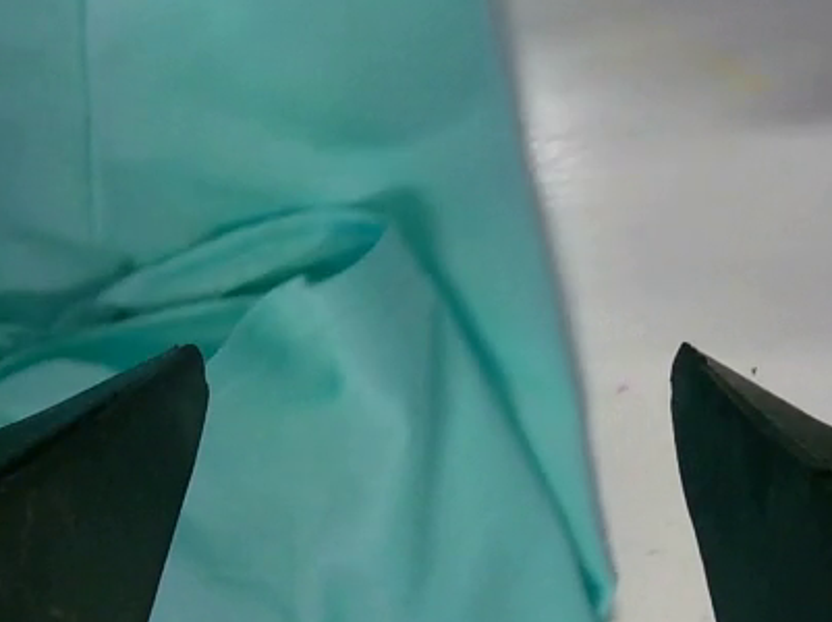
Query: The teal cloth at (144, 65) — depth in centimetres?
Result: 20.7
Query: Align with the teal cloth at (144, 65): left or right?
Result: left
